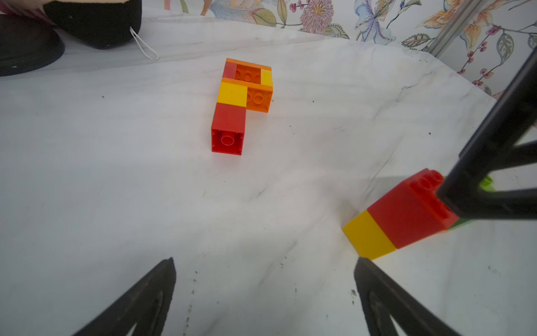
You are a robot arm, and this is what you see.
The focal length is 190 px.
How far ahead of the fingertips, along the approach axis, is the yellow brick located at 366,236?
49 mm
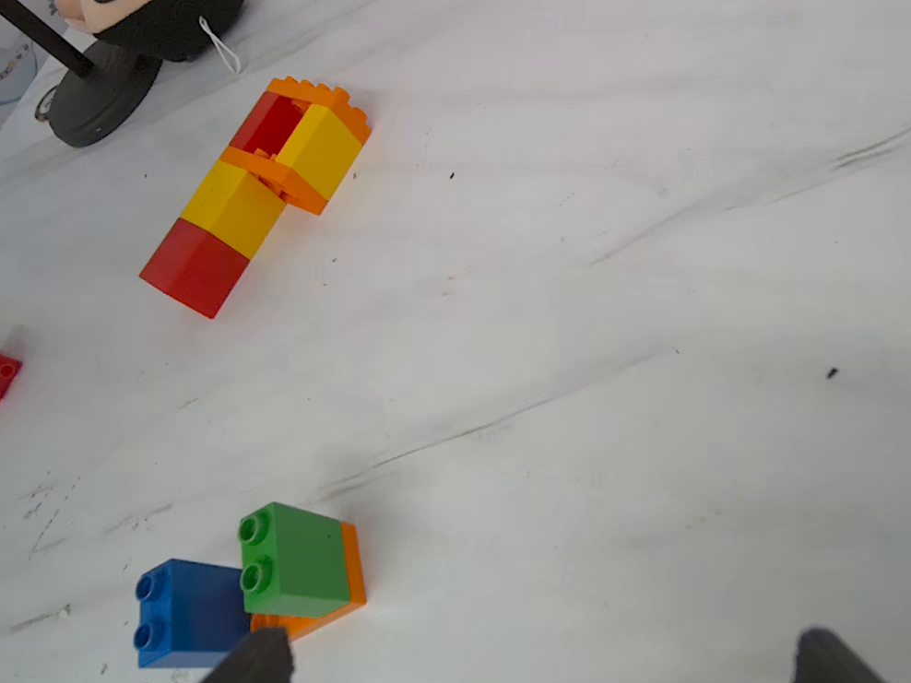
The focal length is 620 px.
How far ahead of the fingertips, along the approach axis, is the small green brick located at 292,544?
105 mm
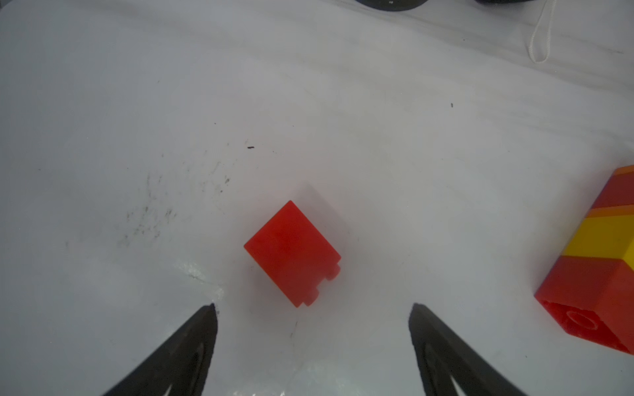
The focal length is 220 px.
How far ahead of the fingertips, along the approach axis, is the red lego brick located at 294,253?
23 mm
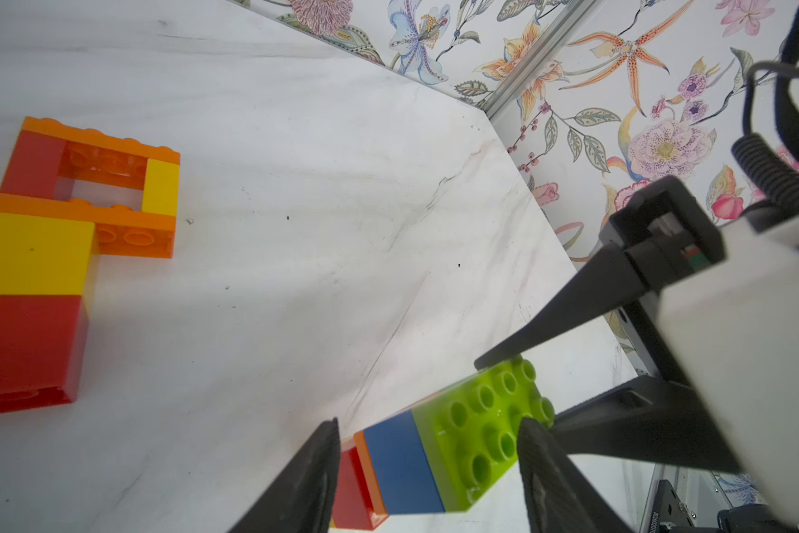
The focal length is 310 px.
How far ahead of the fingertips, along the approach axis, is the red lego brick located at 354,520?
13 mm
